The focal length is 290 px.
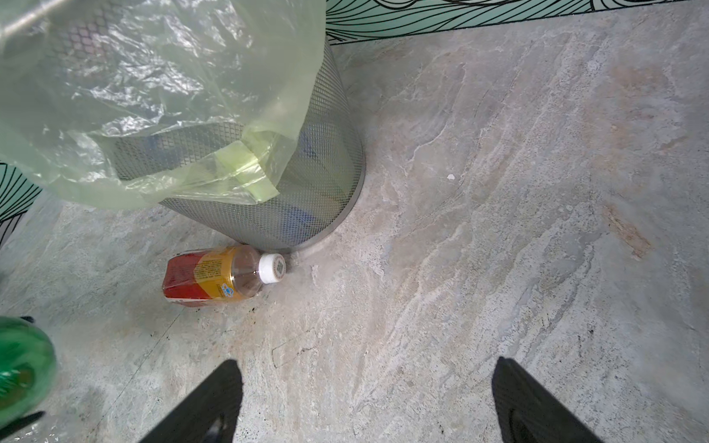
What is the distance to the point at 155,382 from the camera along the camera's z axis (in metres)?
0.349

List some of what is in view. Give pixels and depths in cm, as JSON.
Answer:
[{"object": "red-orange labelled bottle", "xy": [211, 274], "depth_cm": 32.2}]

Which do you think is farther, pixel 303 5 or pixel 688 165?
pixel 688 165

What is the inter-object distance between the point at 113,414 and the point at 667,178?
640mm

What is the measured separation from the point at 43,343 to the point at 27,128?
19.6cm

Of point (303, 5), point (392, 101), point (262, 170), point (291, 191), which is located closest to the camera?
point (303, 5)

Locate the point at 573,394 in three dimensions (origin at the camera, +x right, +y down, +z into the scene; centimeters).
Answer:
(18.0, 13.2, 24.1)

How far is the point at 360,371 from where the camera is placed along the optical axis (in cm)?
29.4

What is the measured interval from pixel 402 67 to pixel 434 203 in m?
0.230

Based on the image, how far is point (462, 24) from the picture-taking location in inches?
18.27

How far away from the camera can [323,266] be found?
13.79 inches

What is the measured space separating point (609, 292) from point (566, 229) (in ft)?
0.206

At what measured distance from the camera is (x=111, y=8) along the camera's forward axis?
0.384ft

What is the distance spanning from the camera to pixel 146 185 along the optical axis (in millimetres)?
175

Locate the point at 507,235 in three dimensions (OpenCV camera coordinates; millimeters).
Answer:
(161, 13, 305)

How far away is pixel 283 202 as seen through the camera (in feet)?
0.907

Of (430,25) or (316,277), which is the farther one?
(430,25)

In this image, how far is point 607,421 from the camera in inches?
9.02
